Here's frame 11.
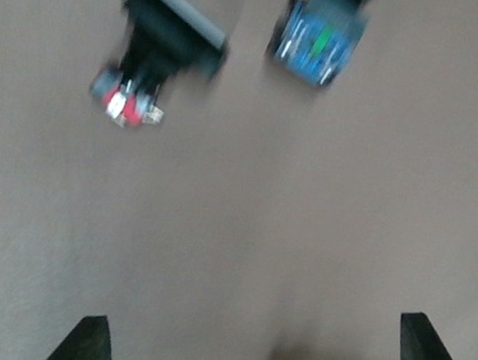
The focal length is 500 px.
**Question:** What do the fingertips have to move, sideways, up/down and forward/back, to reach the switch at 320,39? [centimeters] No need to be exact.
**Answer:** 3 cm to the right, 10 cm up and 8 cm forward, relative to the hand.

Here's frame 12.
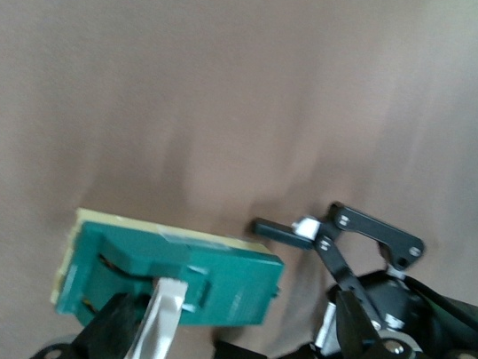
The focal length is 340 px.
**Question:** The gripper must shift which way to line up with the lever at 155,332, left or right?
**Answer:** Left!

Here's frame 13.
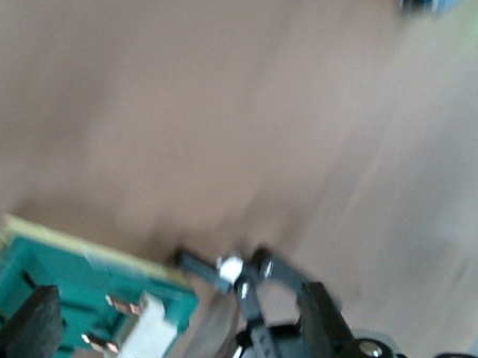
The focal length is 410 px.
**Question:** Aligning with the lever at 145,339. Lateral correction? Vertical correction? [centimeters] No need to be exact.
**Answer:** The offset is 2 cm to the left and 5 cm down.

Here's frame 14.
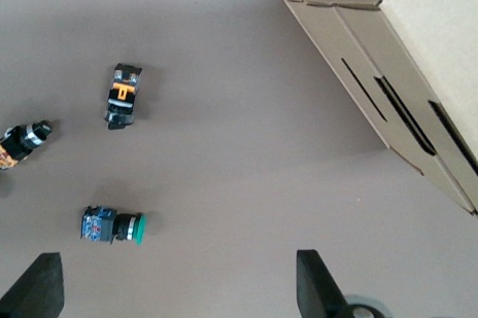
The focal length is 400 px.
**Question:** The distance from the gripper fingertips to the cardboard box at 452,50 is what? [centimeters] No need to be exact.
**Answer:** About 19 cm straight-line.

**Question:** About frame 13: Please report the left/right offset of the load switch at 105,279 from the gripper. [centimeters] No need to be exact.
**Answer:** Something like 4 cm to the left.

